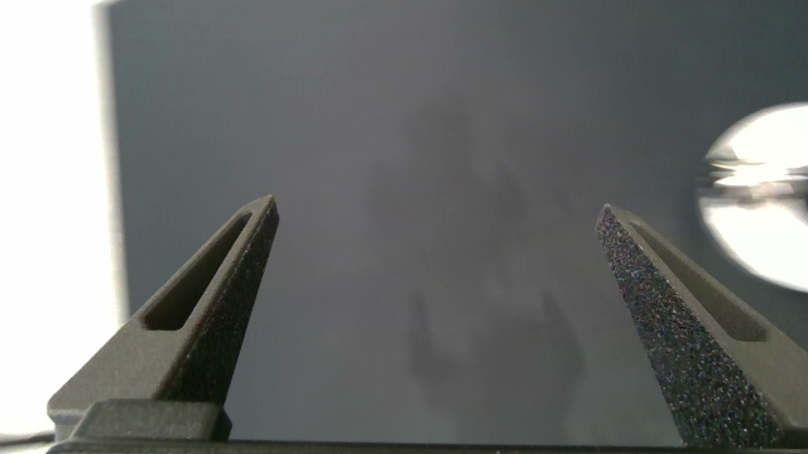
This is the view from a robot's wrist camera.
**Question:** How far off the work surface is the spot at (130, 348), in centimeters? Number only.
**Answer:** 28.7

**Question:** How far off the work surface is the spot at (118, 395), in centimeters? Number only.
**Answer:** 29.2

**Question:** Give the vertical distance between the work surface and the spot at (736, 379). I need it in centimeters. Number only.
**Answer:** 26.3

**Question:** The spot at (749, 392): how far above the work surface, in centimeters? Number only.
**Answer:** 26.6

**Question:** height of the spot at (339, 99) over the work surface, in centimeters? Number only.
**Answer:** 0.0

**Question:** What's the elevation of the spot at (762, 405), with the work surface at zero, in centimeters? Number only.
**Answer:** 26.8

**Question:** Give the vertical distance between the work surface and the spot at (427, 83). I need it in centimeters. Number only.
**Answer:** 0.0

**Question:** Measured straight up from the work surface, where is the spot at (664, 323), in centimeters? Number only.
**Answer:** 24.3

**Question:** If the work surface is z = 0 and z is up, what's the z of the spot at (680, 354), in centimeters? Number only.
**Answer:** 24.8

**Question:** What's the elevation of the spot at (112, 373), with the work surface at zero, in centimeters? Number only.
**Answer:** 29.0

